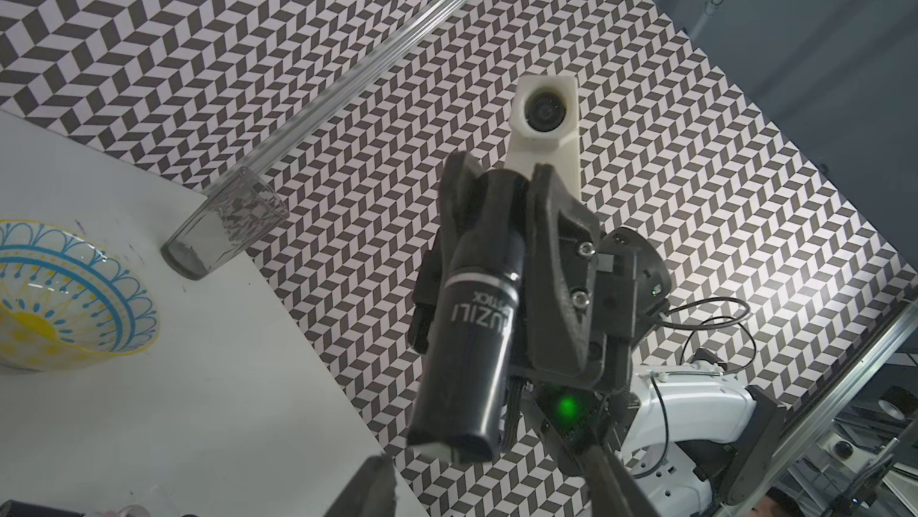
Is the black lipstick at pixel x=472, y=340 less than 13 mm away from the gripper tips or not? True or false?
false
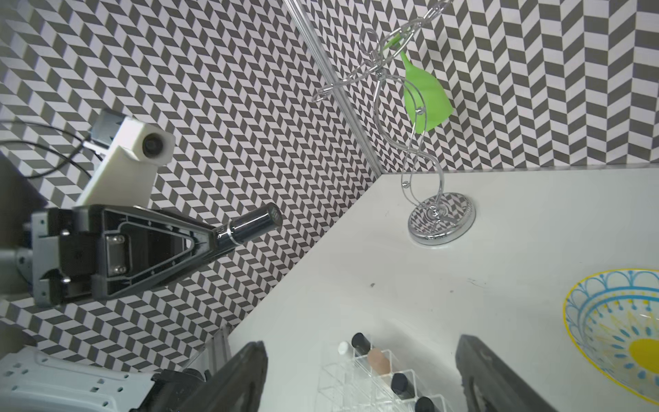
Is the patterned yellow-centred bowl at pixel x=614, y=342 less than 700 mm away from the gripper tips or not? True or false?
true
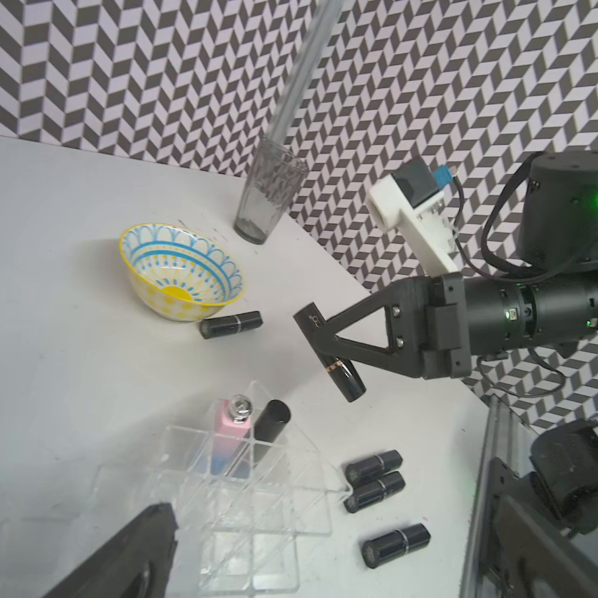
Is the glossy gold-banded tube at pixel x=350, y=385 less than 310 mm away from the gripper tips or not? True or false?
true
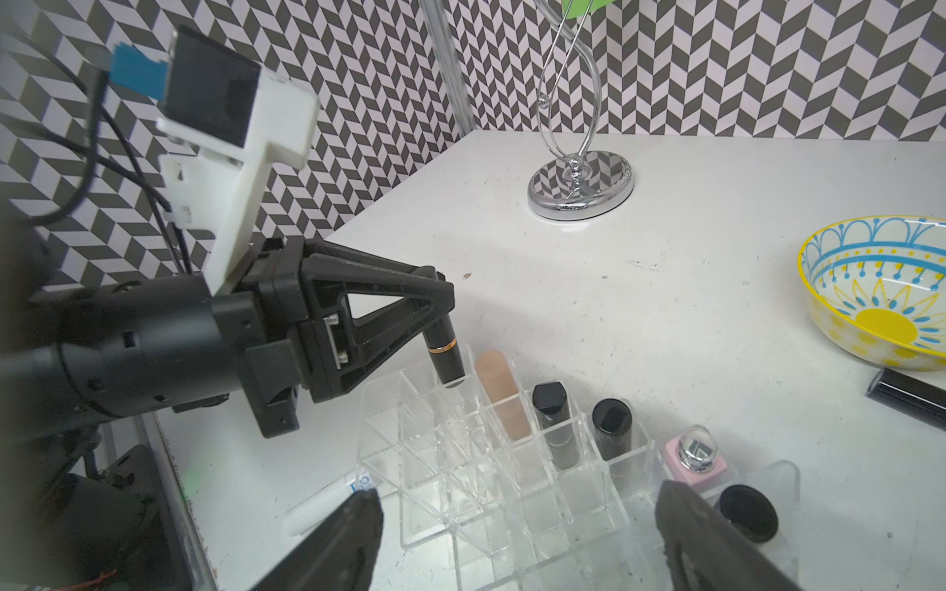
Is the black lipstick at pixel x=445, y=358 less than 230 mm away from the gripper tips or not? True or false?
true
